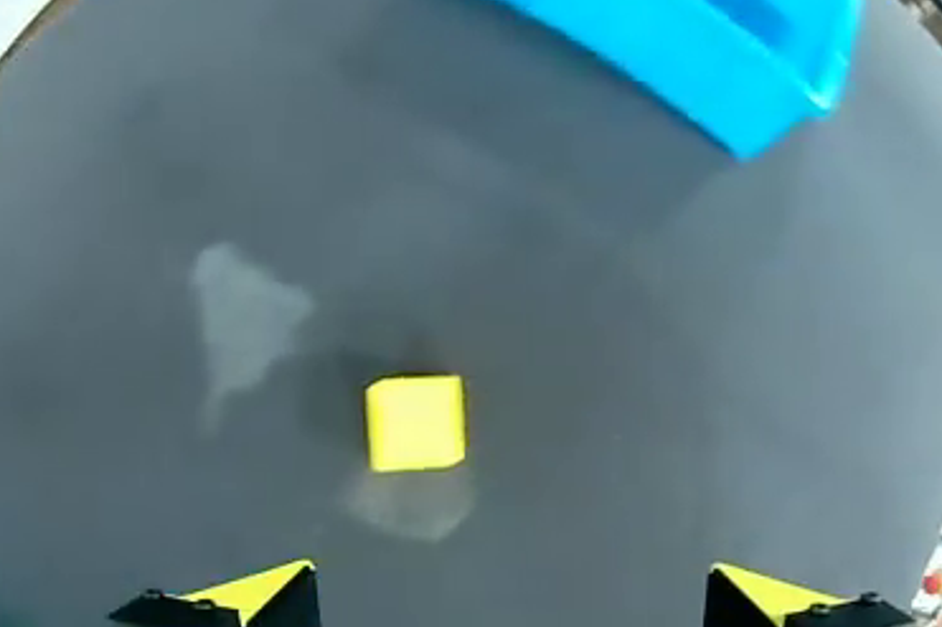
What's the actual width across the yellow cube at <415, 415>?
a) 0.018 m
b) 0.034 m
b) 0.034 m

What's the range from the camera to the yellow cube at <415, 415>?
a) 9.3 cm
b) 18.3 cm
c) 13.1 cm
b) 18.3 cm

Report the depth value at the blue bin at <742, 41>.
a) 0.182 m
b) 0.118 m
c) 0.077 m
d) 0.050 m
a) 0.182 m

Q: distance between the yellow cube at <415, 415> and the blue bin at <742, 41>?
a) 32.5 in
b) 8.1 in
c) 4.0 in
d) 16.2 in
b) 8.1 in

